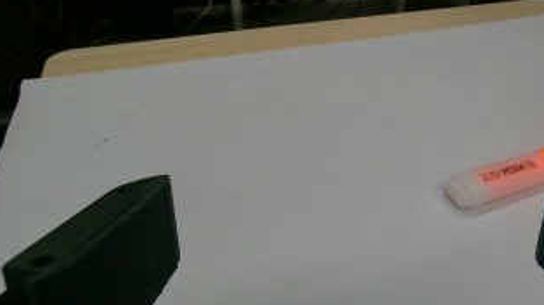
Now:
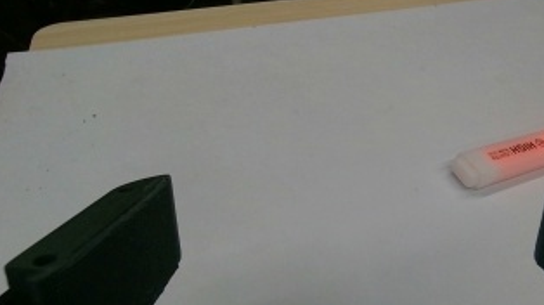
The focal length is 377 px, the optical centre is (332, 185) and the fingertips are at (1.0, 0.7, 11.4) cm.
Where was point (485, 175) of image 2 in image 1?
[478, 196]
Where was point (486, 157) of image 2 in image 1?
[478, 178]
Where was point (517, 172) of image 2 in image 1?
[508, 192]
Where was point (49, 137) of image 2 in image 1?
[61, 161]
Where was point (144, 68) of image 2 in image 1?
[152, 93]
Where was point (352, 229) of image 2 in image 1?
[350, 247]
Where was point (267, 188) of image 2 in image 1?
[269, 208]
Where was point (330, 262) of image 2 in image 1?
[328, 279]
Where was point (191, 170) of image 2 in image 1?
[196, 192]
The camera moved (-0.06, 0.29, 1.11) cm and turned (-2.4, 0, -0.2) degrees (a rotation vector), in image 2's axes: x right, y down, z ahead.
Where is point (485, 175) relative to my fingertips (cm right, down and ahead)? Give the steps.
Match in image 1: (478, 196)
Lens distortion: small
Without the rotation = (478, 196) rotated by (2.4, 0, 0.2) degrees = (478, 181)
Parallax in x = 478 - 485 = -7 px, too small to triangulate
Estimated depth ~ 22.7 cm
Right of the camera = (x - centre x) * depth / focal length = (485 - 332) * 22.7 / 377 = 9.2 cm
Down from the camera = (y - centre y) * depth / focal length = (175 - 185) * 22.7 / 377 = -0.6 cm
Offset = (right, down, depth) - fingertips = (9.2, -0.6, 22.7) - (1.0, 0.7, 11.4) = (8.2, -1.3, 11.3) cm
Between the fingers? no
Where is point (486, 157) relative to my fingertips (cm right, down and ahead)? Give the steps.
Match in image 1: (478, 178)
Lens distortion: small
Without the rotation = (478, 178) rotated by (2.4, 0, 0.2) degrees = (478, 163)
Parallax in x = 478 - 486 = -8 px, too small to triangulate
Estimated depth ~ 23.1 cm
Right of the camera = (x - centre x) * depth / focal length = (486 - 332) * 23.1 / 377 = 9.4 cm
Down from the camera = (y - centre y) * depth / focal length = (157 - 185) * 23.1 / 377 = -1.7 cm
Offset = (right, down, depth) - fingertips = (9.4, -1.7, 23.1) - (1.0, 0.7, 11.4) = (8.4, -2.4, 11.7) cm
Between the fingers? no
